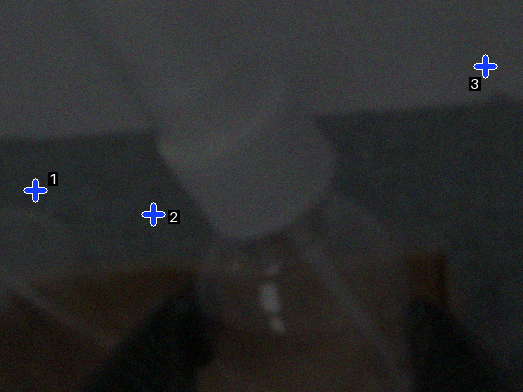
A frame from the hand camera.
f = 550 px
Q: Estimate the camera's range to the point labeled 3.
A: roughly 27.4 cm
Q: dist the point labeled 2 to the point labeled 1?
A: roughly 9.5 cm
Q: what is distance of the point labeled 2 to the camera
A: roughly 30.3 cm
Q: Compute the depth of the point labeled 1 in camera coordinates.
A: roughly 35.2 cm
